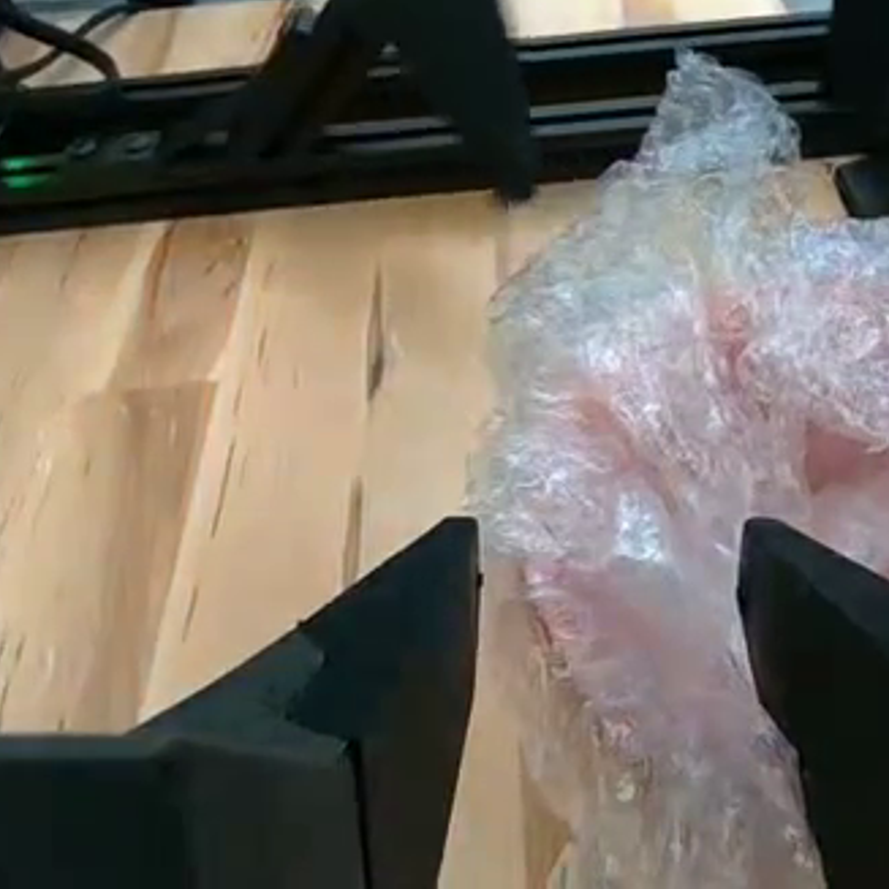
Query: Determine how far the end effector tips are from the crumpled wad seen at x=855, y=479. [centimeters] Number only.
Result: 4.9
